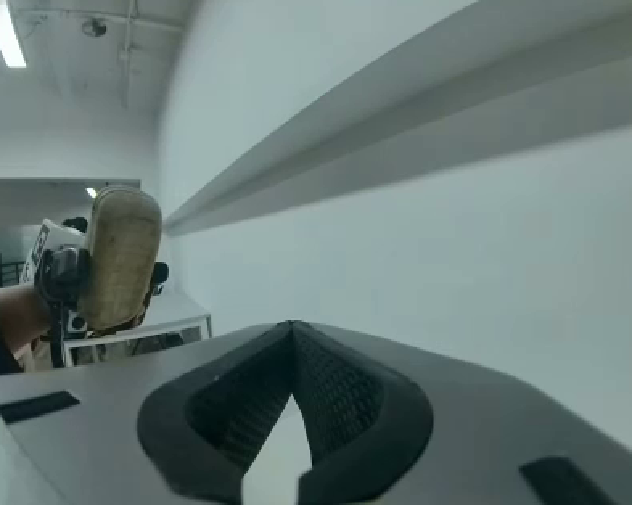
the case at (124,258) depth from viewpoint: 194mm.
shallower of the point at (447,234) and the point at (380,2): The point at (380,2).
the point at (174,324) z distance from camera: 1565mm.
extra camera distance the point at (195,90) compared to the point at (389,230): 516mm.
the point at (209,197) rearward offset from the point at (227,124): 533mm.
the case at (124,258) → the point at (227,124) length: 730mm.
distance the point at (209,197) to the point at (174,324): 970mm.
